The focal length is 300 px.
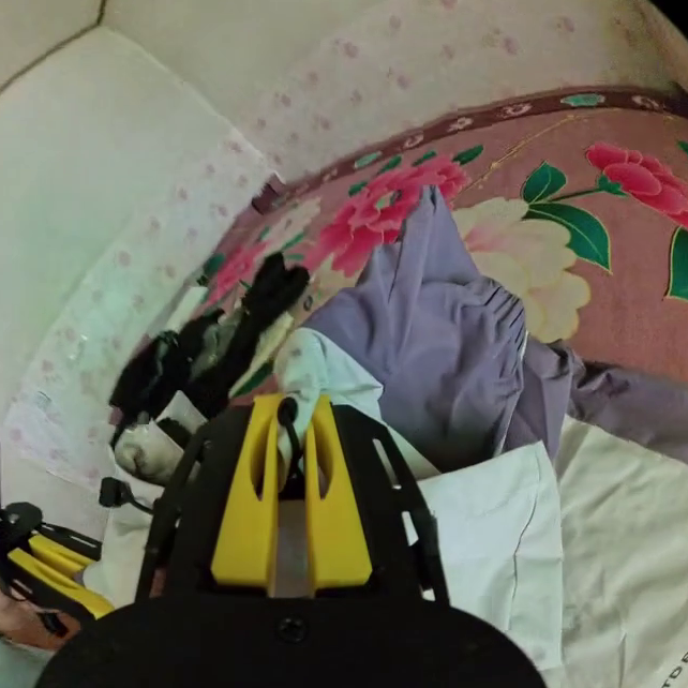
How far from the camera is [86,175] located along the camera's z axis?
4.195 ft

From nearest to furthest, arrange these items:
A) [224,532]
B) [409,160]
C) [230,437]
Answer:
1. [224,532]
2. [230,437]
3. [409,160]

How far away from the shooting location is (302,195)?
1.682 m

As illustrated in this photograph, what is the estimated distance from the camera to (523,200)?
0.558 meters

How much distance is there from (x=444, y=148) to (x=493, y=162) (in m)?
0.331

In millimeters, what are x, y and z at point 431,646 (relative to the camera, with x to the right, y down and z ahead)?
(19, 52, 35)

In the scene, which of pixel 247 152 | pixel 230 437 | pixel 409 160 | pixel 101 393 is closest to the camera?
pixel 230 437

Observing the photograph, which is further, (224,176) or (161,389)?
(224,176)

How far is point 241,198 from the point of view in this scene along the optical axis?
1.919m

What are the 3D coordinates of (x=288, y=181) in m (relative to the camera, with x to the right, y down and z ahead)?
(-0.360, -1.215, 2.073)

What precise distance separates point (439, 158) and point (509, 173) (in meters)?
0.366

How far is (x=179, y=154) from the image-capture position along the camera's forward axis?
1.617 metres

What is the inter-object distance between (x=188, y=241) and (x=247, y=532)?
81.24 inches

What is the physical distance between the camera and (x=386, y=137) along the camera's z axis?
1.483m

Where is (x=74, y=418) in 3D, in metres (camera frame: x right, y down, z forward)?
(-1.727, 0.409, 1.375)

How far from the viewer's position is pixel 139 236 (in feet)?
5.053

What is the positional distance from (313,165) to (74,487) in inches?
109.97

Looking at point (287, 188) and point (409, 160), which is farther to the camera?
point (287, 188)

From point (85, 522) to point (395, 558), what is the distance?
2.635 m

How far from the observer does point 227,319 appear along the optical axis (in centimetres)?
84.6

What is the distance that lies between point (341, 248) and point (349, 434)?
2.812 ft

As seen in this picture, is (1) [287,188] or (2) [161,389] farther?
(1) [287,188]

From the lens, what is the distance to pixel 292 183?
2037 millimetres
